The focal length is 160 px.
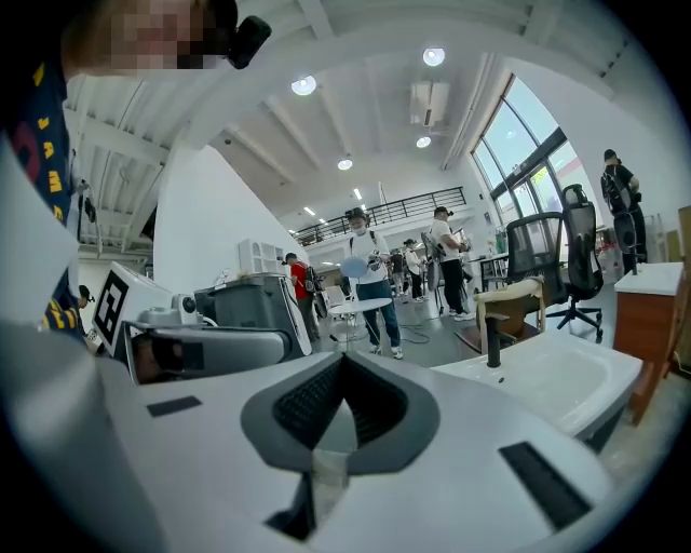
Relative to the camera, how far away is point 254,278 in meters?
1.103

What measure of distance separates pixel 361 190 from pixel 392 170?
1.464 meters

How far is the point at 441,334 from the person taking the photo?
182.9 cm

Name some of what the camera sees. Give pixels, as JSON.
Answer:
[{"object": "sink", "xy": [563, 379]}]

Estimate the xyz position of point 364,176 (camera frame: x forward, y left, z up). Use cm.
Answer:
(567.4, -75.8, 366.0)

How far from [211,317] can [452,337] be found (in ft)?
8.413

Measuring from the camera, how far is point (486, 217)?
423.1cm

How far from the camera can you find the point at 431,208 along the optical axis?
17.961ft

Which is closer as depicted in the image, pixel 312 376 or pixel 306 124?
pixel 312 376

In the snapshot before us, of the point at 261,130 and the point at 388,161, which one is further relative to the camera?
the point at 388,161

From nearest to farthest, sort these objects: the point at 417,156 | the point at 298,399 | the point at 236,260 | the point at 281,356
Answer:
1. the point at 298,399
2. the point at 281,356
3. the point at 236,260
4. the point at 417,156

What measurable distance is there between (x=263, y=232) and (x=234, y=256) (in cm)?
114.7

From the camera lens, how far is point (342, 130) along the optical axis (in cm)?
402.6

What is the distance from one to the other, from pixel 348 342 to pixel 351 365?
8.354 feet

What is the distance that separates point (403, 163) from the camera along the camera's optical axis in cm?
533.8

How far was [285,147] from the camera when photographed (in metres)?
4.326

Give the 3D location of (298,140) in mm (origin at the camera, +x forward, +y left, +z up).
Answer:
(4104, 1427, 4050)

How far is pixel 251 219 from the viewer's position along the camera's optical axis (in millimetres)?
3027
